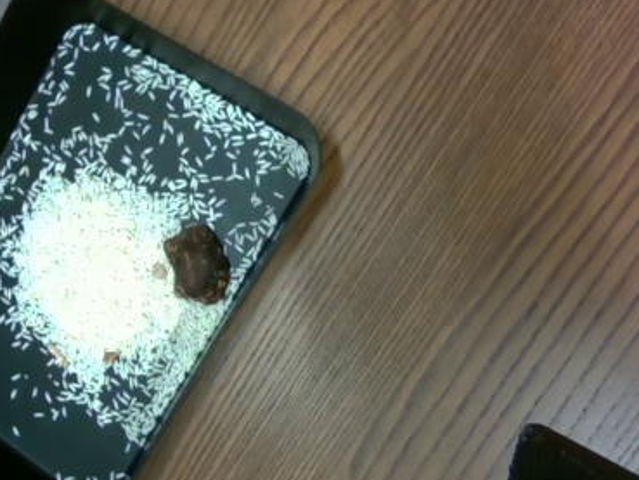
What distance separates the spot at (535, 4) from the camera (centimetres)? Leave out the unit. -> 30.2
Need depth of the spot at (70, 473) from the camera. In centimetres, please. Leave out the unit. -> 32.2
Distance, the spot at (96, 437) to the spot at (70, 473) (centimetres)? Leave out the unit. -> 3.0
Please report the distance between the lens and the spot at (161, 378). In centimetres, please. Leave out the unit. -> 31.6
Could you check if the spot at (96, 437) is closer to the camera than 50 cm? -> Yes.
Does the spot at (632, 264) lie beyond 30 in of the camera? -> No.
